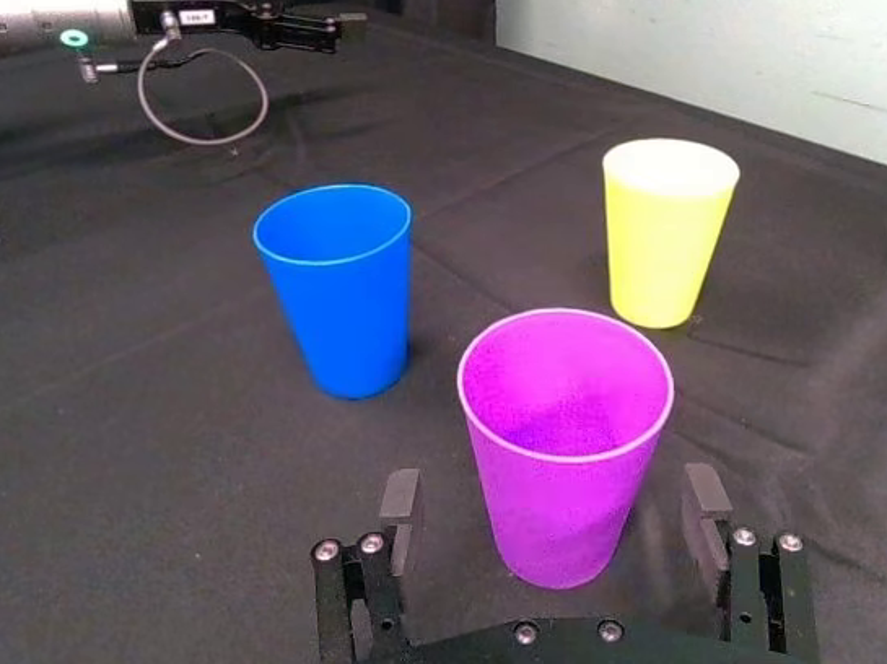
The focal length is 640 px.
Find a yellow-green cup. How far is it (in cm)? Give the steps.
Position in the image: (651, 282)
Opposite edges: (671, 139), (671, 326)
Apparent size = 326 - 139 = 187 px
Real size ≈ 9.6 cm
Distance = focal length × real size / apparent size = 640 × 9.6 / 187 = 32.9 cm
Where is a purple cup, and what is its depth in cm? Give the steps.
Position in the image: (563, 388)
Opposite edges: (547, 310), (608, 561)
Apparent size = √((608 - 547)² + (561 - 310)²) = 258 px
Real size ≈ 8.8 cm
Distance = focal length × real size / apparent size = 640 × 8.8 / 258 = 21.8 cm
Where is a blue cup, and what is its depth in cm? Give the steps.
Position in the image: (332, 244)
Opposite edges: (332, 186), (332, 394)
Apparent size = 394 - 186 = 208 px
Real size ≈ 9.4 cm
Distance = focal length × real size / apparent size = 640 × 9.4 / 208 = 28.9 cm
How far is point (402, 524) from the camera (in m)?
0.16
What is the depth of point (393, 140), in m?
0.53
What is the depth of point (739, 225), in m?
0.42
